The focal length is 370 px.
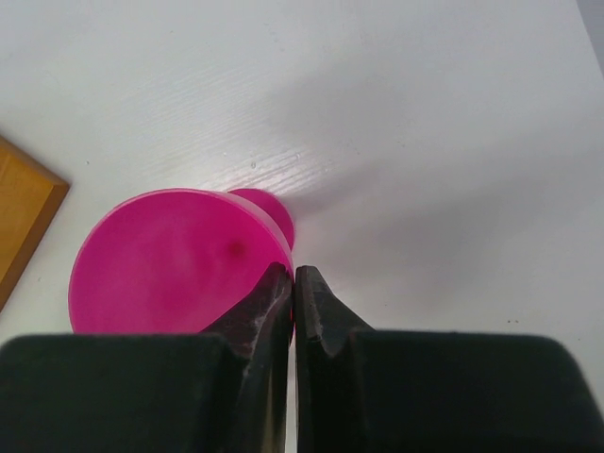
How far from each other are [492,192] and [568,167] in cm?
5.8

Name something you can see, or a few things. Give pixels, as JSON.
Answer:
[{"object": "pink wine glass", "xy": [171, 265]}]

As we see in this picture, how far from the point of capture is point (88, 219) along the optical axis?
318 mm

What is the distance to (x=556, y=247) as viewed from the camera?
28.1 centimetres

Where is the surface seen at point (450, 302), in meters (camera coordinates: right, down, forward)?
(0.119, 0.062, 0.291)

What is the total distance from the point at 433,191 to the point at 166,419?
285 mm

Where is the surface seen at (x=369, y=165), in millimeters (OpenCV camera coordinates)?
(55, -45, 290)

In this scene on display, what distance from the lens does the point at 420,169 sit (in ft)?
0.939

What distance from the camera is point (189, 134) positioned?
0.303 m

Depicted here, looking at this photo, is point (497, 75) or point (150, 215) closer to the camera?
point (150, 215)

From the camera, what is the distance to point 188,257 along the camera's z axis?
0.148 m

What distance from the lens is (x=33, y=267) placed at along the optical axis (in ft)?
1.071

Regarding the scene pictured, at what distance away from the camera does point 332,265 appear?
299 millimetres

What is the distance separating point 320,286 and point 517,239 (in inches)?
9.23

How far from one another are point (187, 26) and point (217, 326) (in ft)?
0.952

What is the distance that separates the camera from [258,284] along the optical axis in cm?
11.2

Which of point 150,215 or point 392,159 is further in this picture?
point 392,159

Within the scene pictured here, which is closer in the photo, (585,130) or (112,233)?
(112,233)
